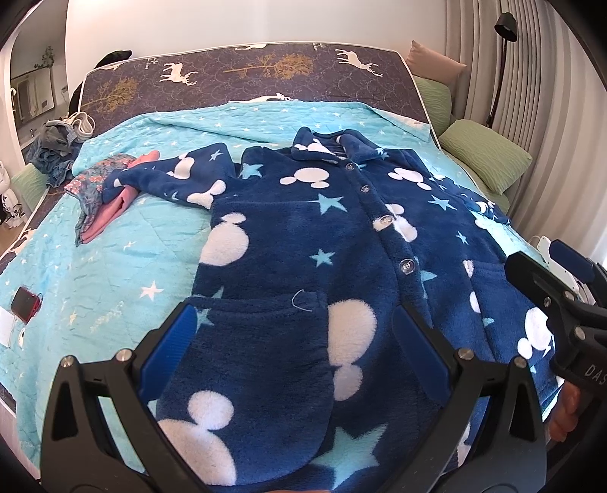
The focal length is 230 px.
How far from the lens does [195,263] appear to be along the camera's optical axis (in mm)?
241

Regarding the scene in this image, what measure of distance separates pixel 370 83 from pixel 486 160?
676 millimetres

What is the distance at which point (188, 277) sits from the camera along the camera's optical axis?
8.90 inches

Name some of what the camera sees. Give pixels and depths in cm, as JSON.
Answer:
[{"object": "headboard", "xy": [247, 72], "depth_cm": 90.7}, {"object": "fleece robe", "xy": [304, 243], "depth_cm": 24.2}]

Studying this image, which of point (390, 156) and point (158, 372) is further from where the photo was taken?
point (390, 156)

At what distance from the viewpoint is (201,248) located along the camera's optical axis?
25.9 centimetres

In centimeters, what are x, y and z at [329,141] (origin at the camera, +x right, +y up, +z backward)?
(8.4, 23.5, -51.8)

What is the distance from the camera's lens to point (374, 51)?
959mm

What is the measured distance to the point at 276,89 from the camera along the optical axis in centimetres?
89.5

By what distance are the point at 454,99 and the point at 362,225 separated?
5.069 feet

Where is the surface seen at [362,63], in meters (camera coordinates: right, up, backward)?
(0.369, 0.943, -0.945)

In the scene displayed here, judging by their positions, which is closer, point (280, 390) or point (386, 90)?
point (280, 390)

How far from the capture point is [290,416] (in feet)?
0.37

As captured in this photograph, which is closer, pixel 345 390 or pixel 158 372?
pixel 158 372

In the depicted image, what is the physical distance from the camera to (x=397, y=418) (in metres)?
0.11

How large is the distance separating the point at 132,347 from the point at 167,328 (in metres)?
0.14

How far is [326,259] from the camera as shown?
22.8 cm

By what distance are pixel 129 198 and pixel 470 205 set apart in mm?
701
